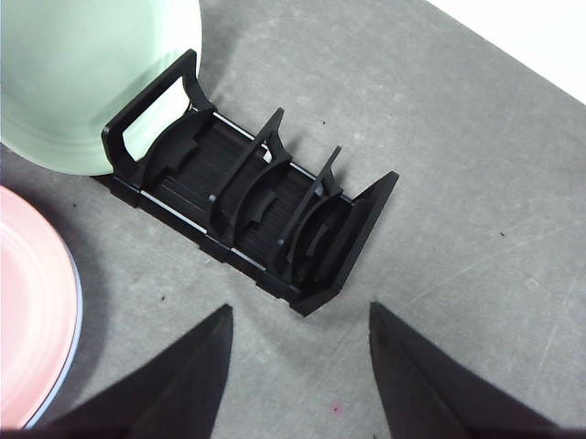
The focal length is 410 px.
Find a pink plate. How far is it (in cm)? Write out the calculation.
Pixel: (41, 290)
Edge pixels: (40, 215), (40, 414)
Apparent size = 414 - 215 = 199 px
Physical size ≈ 12.9 cm
Distance = focal length · physical size / apparent size = 410 · 12.9 / 199 = 26.6 cm
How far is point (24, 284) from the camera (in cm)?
29.1
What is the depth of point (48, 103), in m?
0.291
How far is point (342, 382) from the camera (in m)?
0.330
